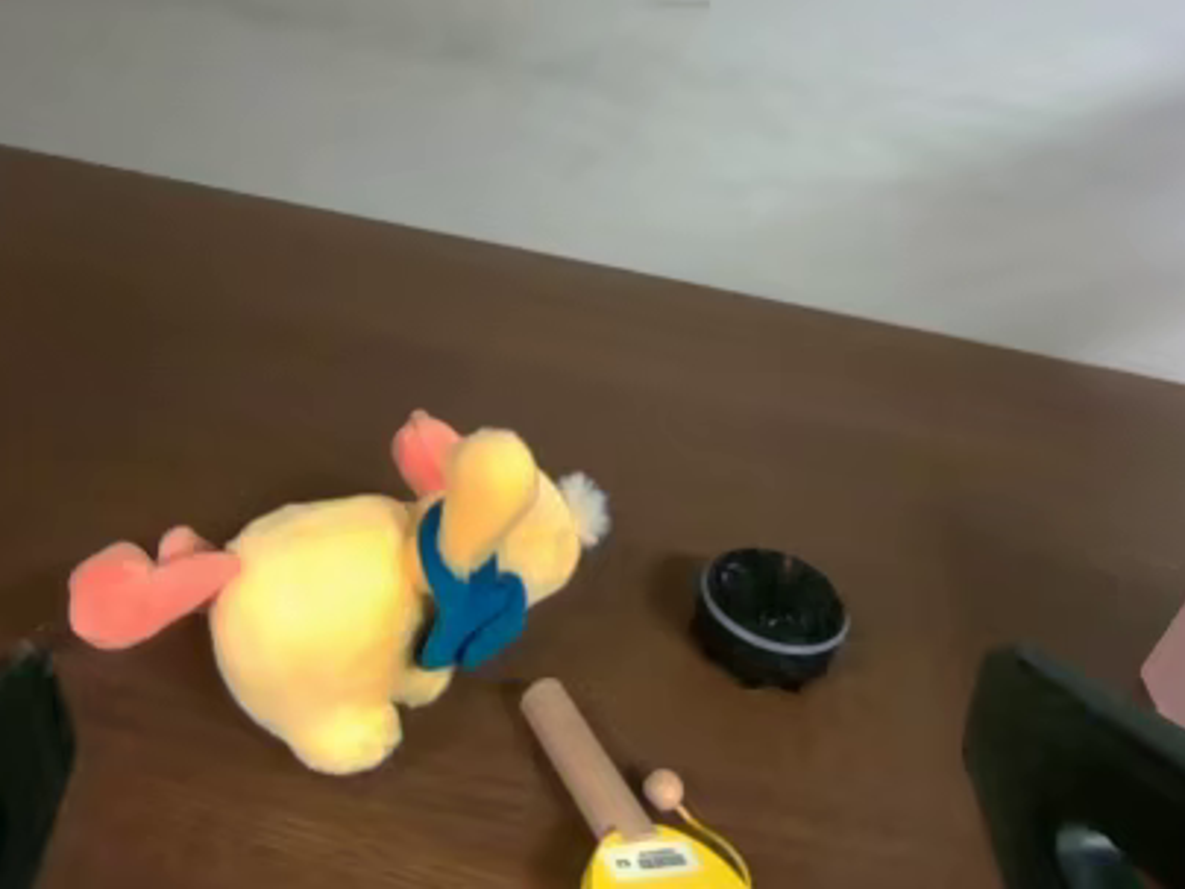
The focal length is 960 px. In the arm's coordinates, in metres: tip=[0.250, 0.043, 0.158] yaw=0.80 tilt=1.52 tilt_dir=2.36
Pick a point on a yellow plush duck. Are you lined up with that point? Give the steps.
Yellow plush duck: pixel (368, 594)
Going straight down, the gripper lands: below the image
Gap right in the image ≈ -0.028 m
Gap up in the image ≈ 0.133 m
Image right, in the arm's axes = (cos(yaw), sin(yaw)) = (cos(0.80), sin(0.80)) = (0.697, 0.717)
Image up, in the arm's axes = (-sin(yaw), cos(yaw)) = (-0.717, 0.697)
Move = gap right · image right + gap up · image up = -0.028 · (0.697, 0.717) + 0.133 · (-0.717, 0.697) = (-0.115, 0.073) m
Goal = tip + move = (0.250, 0.043) + (-0.115, 0.073) = (0.135, 0.116) m
Distance to move = √((-0.115)² + 0.073²) = 0.136 m
Lined up (within 0.02 m)? 0.136 ≥ 0.02, so no
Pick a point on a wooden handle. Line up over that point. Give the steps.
Wooden handle: pixel (591, 776)
Going straight down, the gripper lands: below the image
Gap right in the image ≈ 0.042 m
Gap up in the image ≈ 0.116 m
Image right, in the arm's axes = (cos(yaw), sin(yaw)) = (cos(0.80), sin(0.80)) = (0.697, 0.717)
Image up, in the arm's axes = (-sin(yaw), cos(yaw)) = (-0.717, 0.697)
Move = gap right · image right + gap up · image up = 0.042 · (0.697, 0.717) + 0.116 · (-0.717, 0.697) = (-0.054, 0.111) m
Goal = tip + move = (0.250, 0.043) + (-0.054, 0.111) = (0.196, 0.154) m
Distance to move = √((-0.054)² + 0.111²) = 0.123 m
Lined up to begin with (within 0.02 m)? 0.123 ≥ 0.02, so no
